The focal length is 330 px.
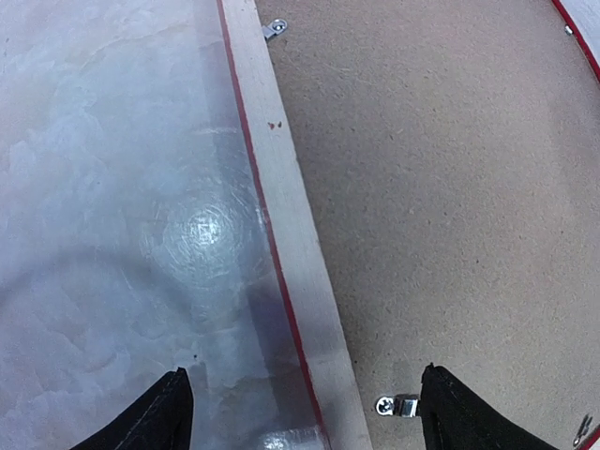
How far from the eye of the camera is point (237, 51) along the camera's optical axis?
0.125m

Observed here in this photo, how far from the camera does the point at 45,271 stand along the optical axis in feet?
0.369

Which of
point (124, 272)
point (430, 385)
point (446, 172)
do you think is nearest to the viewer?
point (430, 385)

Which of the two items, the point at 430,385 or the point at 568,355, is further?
the point at 568,355

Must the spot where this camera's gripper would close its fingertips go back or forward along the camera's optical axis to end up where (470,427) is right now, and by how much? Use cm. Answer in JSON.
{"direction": "back", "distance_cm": 3.4}

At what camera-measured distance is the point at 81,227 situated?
0.119 metres

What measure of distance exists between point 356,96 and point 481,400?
0.420 ft

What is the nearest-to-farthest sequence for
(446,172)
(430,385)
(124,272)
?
1. (430,385)
2. (124,272)
3. (446,172)

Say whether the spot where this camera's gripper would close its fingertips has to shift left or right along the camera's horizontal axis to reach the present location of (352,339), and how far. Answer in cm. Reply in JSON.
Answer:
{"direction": "right", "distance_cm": 1.9}

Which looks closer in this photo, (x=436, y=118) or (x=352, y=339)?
(x=352, y=339)

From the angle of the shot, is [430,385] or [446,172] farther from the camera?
[446,172]

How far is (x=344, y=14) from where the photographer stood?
149mm

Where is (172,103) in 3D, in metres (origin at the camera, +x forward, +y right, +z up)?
(0.135, -0.058, 0.055)

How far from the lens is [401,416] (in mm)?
120

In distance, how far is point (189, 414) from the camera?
0.300 feet

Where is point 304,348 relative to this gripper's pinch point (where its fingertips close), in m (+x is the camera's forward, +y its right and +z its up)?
(0.015, 0.000, 0.008)

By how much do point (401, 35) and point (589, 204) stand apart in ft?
0.544

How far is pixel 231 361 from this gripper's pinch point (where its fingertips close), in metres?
0.039

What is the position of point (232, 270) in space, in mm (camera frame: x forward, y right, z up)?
(127, -27, -18)

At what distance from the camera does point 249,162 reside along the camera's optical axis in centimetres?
13.6

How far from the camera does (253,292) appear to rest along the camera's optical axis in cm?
12.7

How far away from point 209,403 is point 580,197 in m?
0.241

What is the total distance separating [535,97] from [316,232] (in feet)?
0.576

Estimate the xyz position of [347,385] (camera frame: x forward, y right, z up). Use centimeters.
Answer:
(10.9, 1.7, -5.8)

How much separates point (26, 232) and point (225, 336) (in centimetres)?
10.2

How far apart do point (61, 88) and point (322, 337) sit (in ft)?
0.551

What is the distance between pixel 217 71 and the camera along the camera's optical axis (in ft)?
0.463
